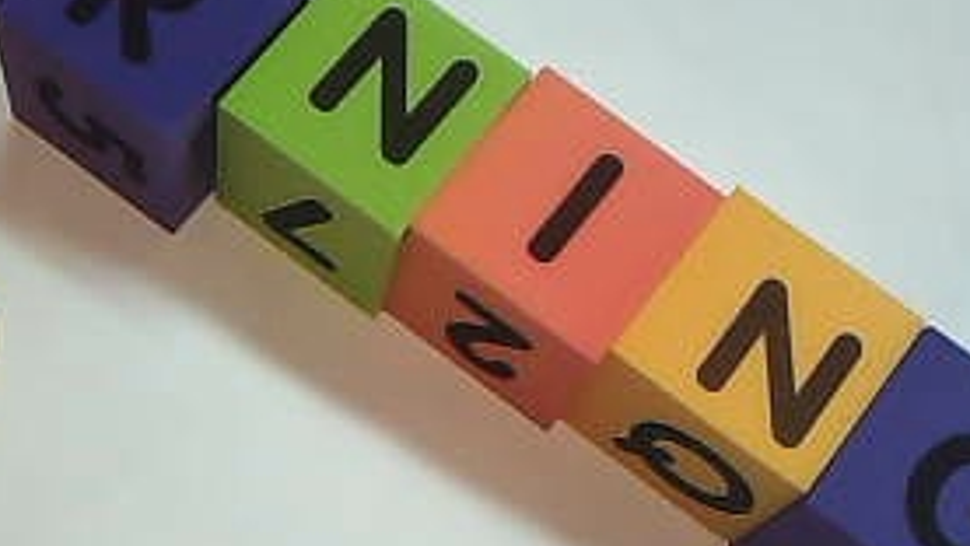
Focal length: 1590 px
For my lab report, what is the width of the green block at <379, 89> in cm? Just the number. 4.5
Estimate the camera's range to the purple block at <929, 540>. (Unit: cm) Just the number. 31.4
How far away does the green block at <379, 89> sit from the point where this was shot in cm? Just the number. 32.4
